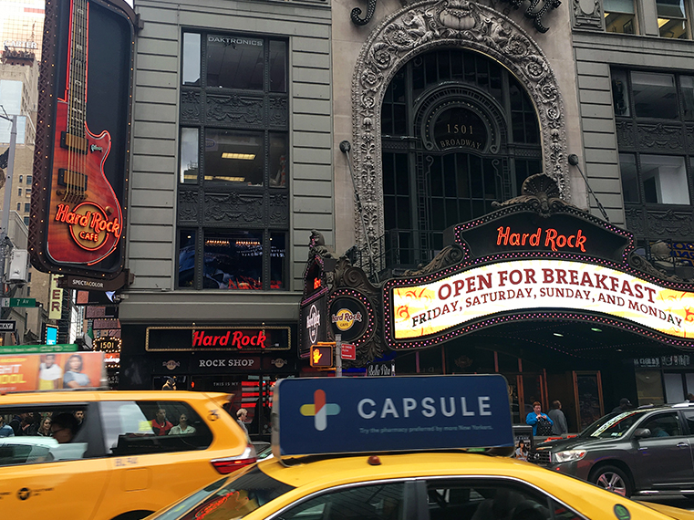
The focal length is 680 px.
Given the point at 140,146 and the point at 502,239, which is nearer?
the point at 502,239

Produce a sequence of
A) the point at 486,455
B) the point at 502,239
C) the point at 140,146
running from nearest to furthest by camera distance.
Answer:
the point at 486,455 < the point at 502,239 < the point at 140,146

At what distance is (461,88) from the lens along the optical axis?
79.4 feet

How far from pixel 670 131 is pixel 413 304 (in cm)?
1508

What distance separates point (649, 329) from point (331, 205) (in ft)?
33.5

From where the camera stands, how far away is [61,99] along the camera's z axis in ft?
64.6

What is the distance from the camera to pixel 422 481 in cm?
391

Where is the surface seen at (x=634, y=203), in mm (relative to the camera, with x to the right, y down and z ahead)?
(10470, -2045, 24837)

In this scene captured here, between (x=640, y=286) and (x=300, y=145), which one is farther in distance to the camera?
(x=300, y=145)

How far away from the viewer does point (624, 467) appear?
11.9m

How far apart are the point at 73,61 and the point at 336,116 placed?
831 cm

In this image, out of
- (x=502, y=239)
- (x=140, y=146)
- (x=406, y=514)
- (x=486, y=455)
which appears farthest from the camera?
(x=140, y=146)

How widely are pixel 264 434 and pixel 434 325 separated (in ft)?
22.5

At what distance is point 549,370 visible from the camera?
23739mm

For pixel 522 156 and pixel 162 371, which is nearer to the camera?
pixel 162 371

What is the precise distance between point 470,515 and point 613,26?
26589 millimetres

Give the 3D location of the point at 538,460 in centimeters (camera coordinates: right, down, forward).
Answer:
(363, 379, 1296)

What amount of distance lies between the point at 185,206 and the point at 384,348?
28.7 feet

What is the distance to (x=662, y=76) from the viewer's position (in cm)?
2632

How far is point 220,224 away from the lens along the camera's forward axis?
71.6ft

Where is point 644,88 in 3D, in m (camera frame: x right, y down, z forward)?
(11.41, -6.56, 26.11)

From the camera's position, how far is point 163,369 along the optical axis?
20.4 m

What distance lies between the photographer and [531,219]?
58.9ft
